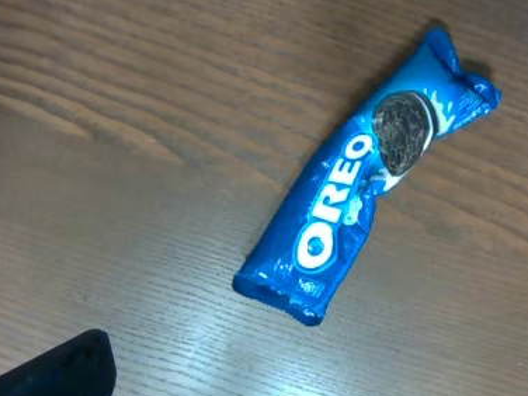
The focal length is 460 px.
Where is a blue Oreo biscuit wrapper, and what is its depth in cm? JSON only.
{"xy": [434, 97], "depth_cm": 26.1}
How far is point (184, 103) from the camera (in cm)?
29.0
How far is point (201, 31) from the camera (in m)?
0.29
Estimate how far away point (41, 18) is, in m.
0.28
